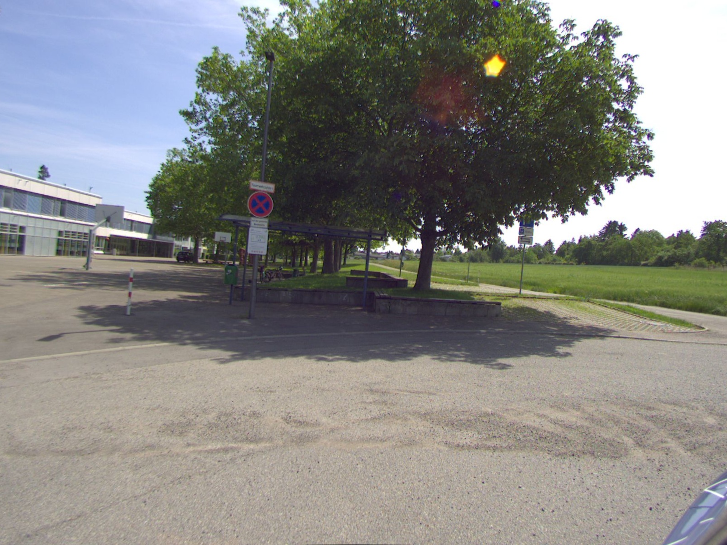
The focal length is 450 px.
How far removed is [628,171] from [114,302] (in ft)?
49.9

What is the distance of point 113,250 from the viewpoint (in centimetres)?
7421

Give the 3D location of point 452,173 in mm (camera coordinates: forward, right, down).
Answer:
(12758, 2521, -2697)

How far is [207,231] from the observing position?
5942cm

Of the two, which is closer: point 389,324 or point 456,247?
point 389,324

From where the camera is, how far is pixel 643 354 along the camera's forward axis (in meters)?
8.24

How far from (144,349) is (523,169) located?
914cm

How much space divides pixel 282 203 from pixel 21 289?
27.5 ft

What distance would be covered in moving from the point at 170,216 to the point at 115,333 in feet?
174

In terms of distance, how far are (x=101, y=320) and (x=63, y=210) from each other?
181ft

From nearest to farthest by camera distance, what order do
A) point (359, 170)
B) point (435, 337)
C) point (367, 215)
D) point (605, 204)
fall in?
point (435, 337) < point (359, 170) < point (605, 204) < point (367, 215)

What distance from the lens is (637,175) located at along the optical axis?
13855 millimetres

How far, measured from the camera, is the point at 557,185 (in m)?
11.9

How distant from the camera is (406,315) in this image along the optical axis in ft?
40.9

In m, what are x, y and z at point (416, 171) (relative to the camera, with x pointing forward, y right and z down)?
(12.02, 1.42, -2.58)

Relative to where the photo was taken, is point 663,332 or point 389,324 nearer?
point 389,324

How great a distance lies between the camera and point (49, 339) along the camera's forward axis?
294 inches

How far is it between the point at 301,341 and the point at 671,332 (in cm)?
955

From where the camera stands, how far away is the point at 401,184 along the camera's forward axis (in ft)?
38.2

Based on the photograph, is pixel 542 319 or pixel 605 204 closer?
pixel 542 319

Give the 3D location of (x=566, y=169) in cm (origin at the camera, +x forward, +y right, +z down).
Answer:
(1055, 472, -232)

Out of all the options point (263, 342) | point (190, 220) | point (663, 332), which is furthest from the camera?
point (190, 220)

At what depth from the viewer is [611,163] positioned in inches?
497
